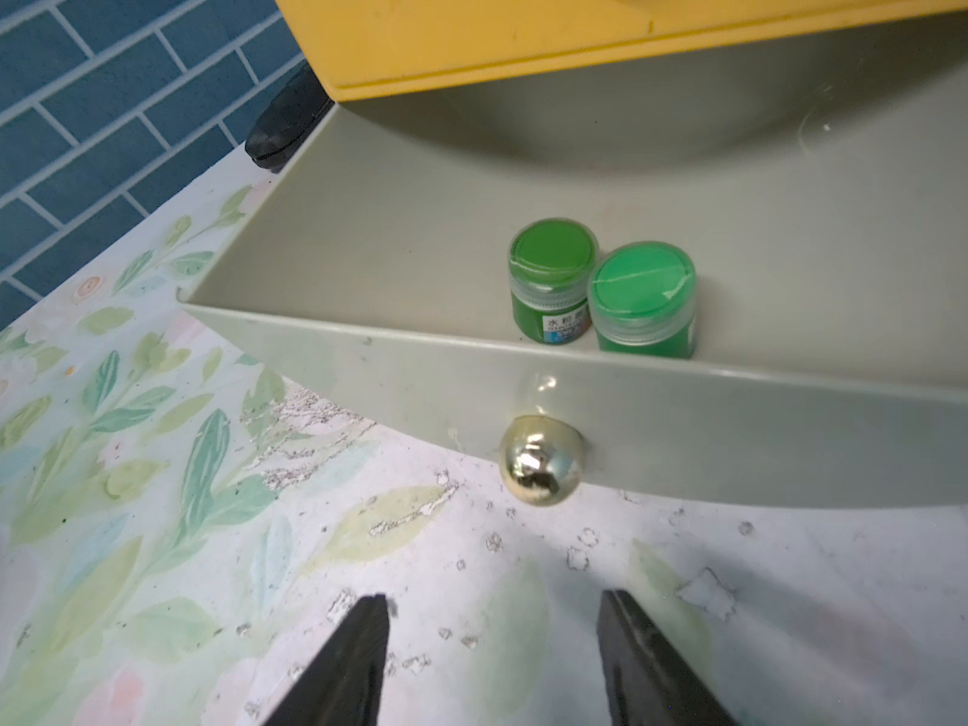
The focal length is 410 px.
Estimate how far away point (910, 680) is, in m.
0.112
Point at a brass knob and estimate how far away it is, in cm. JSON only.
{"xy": [539, 465], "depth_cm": 10.1}
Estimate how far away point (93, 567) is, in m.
0.197
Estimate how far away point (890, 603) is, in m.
0.121
